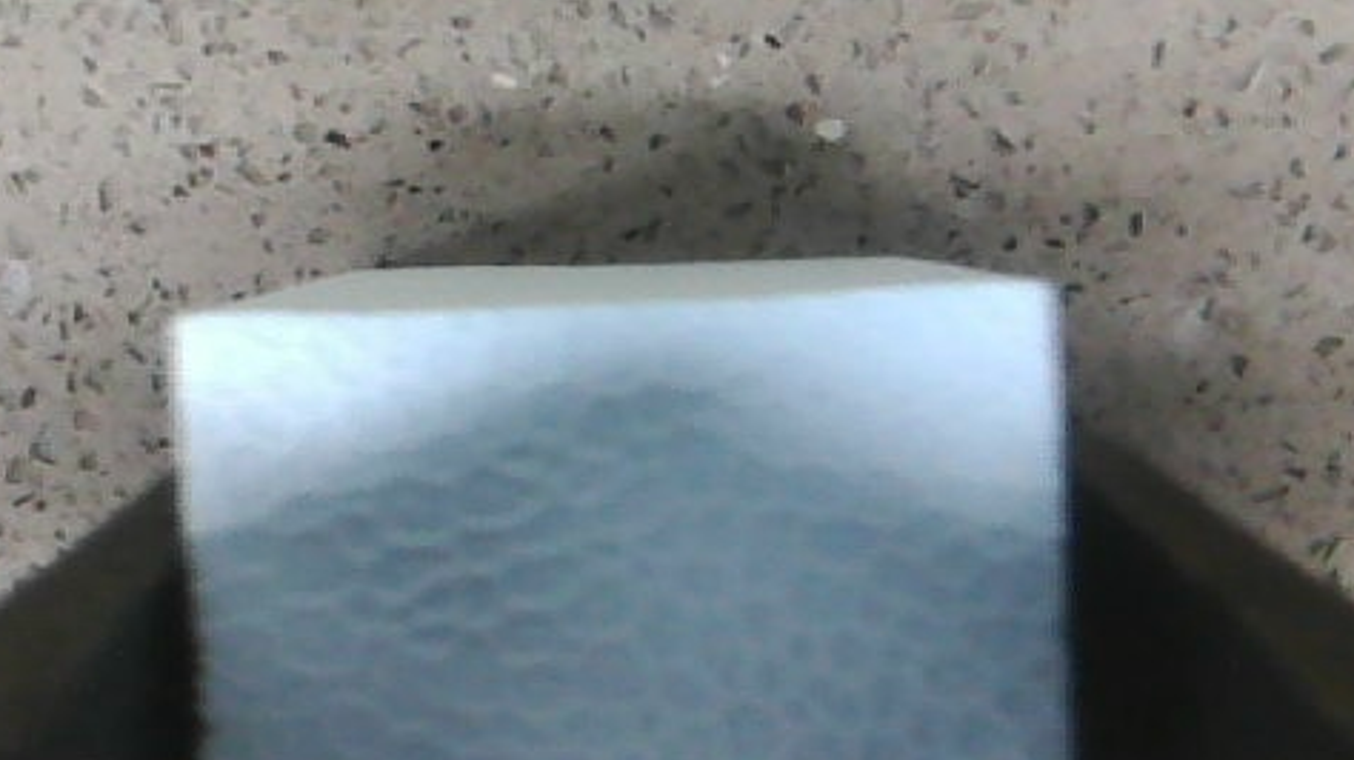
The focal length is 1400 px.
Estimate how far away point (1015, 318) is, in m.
0.095
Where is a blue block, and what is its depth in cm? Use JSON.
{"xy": [632, 587], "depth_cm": 9.2}
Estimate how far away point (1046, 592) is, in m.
0.095
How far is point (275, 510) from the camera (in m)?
0.092
